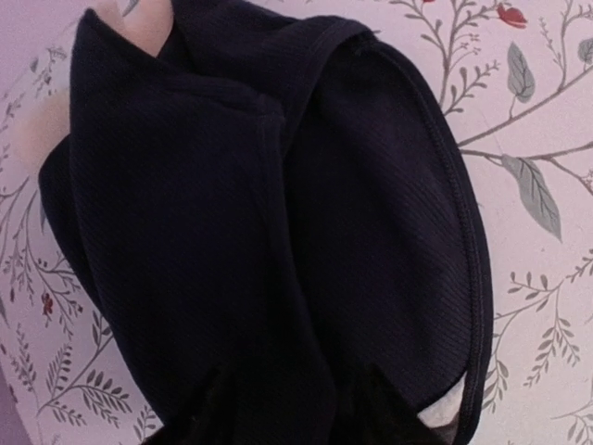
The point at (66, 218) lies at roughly 0.112 m from the camera.
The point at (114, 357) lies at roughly 0.127 m from the camera.
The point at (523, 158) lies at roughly 0.099 m from the camera.
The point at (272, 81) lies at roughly 0.102 m from the camera.
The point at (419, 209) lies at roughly 0.096 m from the camera.
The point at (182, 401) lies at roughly 0.097 m from the camera.
